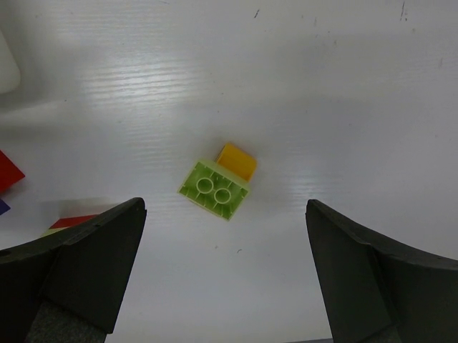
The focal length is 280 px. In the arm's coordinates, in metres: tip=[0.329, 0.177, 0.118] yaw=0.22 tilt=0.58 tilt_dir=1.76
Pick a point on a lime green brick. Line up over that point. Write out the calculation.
Lime green brick: pixel (210, 186)
Where the gripper would land: (226, 167)
Offset right in the image ≈ -0.012 m
Offset up in the image ≈ -0.015 m
Image right, in the arm's axes = (cos(yaw), sin(yaw)) = (cos(0.22), sin(0.22)) = (0.976, 0.218)
Image up, in the arm's axes = (-sin(yaw), cos(yaw)) = (-0.218, 0.976)
Move = offset right × image right + offset up × image up = -0.012 × (0.976, 0.218) + (-0.015) × (-0.218, 0.976) = (-0.008, -0.017) m
Target = tip + move = (0.329, 0.177) + (-0.008, -0.017) = (0.321, 0.160) m
Distance to move = √((-0.008)² + (-0.017)²) = 0.019 m
Lined up before the move (within 0.02 m)? 0.019 < 0.02, so yes
